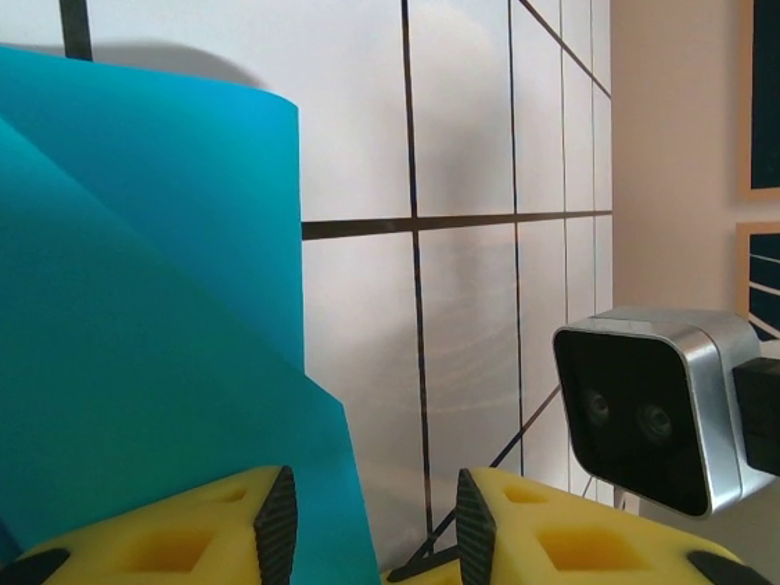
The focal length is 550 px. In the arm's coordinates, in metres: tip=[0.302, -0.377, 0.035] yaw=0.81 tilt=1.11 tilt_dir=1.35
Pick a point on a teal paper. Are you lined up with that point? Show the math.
Teal paper: pixel (115, 295)
Going straight down, the gripper lands at: (308, 477)
Offset right in the picture: about -0.036 m
Offset up in the picture: about 0.033 m
Picture right, in the arm's axes = (cos(yaw), sin(yaw)) = (cos(0.81), sin(0.81)) = (0.689, 0.724)
Picture up, in the arm's axes = (-sin(yaw), cos(yaw)) = (-0.724, 0.689)
Move = offset right * picture right + offset up * picture up = -0.036 * (0.689, 0.724) + 0.033 * (-0.724, 0.689) = (-0.049, -0.003) m
Goal = tip + move = (0.302, -0.377) + (-0.049, -0.003) = (0.253, -0.380) m
Distance to move = sqrt((-0.049)^2 + (-0.003)^2) = 0.049 m
Lined up (within 0.02 m)? 0.049 >= 0.02, so no
